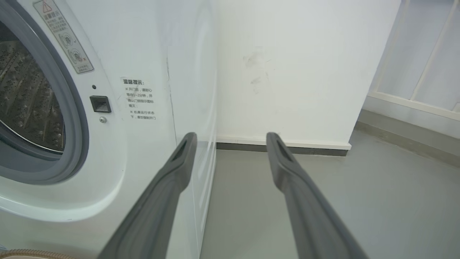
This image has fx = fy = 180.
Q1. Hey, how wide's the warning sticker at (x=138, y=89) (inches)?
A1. 1.3

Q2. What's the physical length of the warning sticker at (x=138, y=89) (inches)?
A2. 1.9

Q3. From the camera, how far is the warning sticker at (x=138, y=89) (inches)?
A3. 7.7

